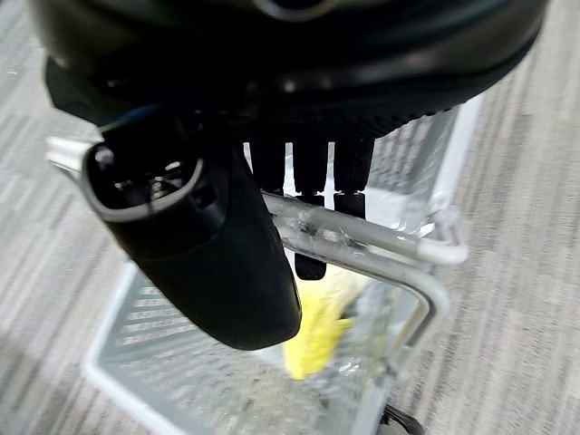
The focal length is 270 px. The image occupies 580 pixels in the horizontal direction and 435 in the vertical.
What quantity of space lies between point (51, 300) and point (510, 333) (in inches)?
47.07

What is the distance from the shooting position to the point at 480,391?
0.48m

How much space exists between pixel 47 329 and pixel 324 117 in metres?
1.10

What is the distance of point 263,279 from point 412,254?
0.251 feet

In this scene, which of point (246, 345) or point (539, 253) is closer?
point (246, 345)

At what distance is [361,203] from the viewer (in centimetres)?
12.2

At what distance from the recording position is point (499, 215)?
1.842ft

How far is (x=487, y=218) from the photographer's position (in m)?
0.57

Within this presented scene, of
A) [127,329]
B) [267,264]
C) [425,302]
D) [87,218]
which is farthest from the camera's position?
[87,218]

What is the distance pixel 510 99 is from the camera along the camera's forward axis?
24.51 inches

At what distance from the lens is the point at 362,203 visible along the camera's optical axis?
4.81 inches

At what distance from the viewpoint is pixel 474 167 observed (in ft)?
1.98

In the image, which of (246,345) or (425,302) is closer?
(246,345)

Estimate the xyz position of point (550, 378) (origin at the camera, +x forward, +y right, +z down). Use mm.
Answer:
(461, 453, 263)

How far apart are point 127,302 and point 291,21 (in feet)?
1.05

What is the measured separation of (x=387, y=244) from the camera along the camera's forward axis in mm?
116

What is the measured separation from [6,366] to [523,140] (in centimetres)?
151.8

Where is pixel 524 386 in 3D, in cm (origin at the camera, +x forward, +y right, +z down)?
(46.8, 41.1, 28.0)

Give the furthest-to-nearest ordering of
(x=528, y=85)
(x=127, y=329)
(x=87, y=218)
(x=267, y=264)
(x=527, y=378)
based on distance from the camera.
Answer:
(x=87, y=218)
(x=528, y=85)
(x=527, y=378)
(x=127, y=329)
(x=267, y=264)

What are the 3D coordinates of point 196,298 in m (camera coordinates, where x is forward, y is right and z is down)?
(0.066, -0.022, 0.017)

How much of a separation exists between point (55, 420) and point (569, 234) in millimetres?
1273

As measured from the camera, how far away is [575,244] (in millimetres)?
509

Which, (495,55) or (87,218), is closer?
(495,55)
